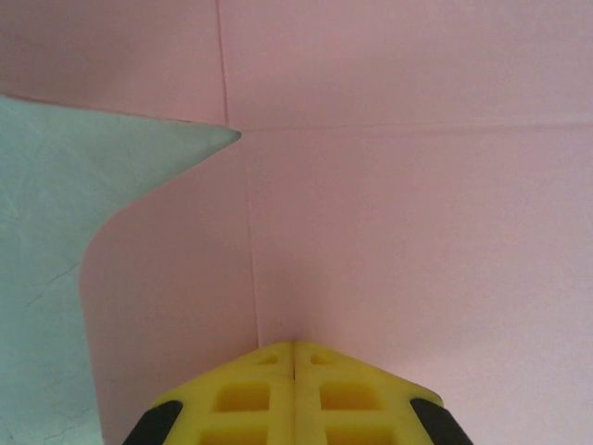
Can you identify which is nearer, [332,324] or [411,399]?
[411,399]

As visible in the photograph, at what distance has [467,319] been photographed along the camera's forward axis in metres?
0.096

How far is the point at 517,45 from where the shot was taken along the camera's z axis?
84mm

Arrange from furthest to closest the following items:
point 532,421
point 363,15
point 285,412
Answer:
point 532,421 → point 363,15 → point 285,412

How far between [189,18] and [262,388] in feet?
0.258

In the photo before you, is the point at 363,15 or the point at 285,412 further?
the point at 363,15

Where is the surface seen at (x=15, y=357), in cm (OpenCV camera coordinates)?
(-6.8, 3.3, 8.9)

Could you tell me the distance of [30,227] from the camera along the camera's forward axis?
0.275 feet

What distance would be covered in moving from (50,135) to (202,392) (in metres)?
0.065

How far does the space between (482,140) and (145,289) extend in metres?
0.089

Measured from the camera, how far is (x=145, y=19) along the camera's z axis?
7.7cm

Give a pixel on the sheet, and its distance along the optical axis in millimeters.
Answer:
[398,232], 90 millimeters

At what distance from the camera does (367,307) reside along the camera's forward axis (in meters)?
0.093

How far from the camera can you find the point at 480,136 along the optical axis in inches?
3.43

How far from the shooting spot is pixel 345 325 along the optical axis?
3.68 inches

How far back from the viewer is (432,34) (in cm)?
8.2

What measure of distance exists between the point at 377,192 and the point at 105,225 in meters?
0.065

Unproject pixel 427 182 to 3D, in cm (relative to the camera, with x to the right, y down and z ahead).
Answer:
(3.3, -1.0, 8.8)
